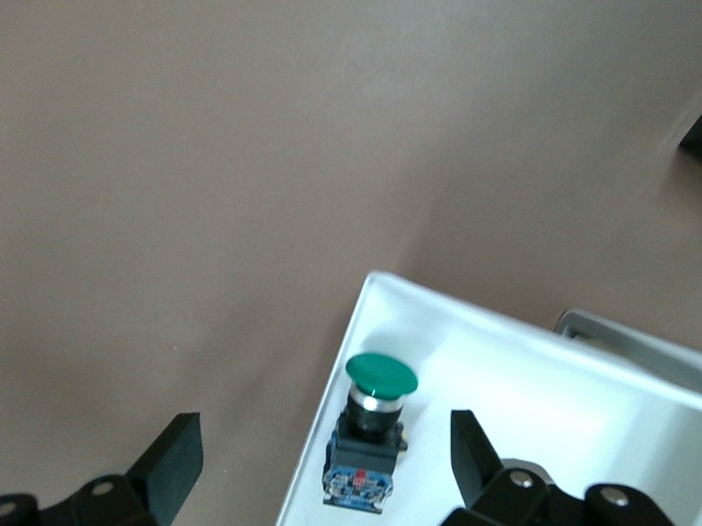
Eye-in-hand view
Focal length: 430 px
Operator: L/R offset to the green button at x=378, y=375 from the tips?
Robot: 2.4 cm to the right
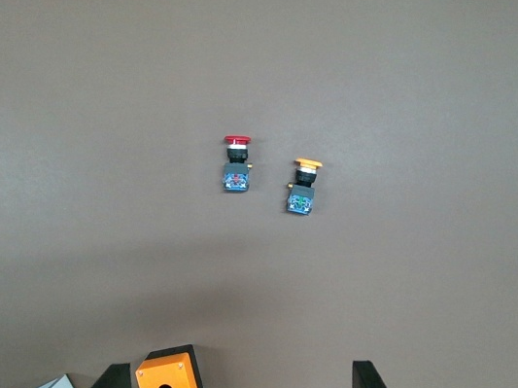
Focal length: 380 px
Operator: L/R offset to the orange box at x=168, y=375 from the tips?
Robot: 12.5 cm to the left
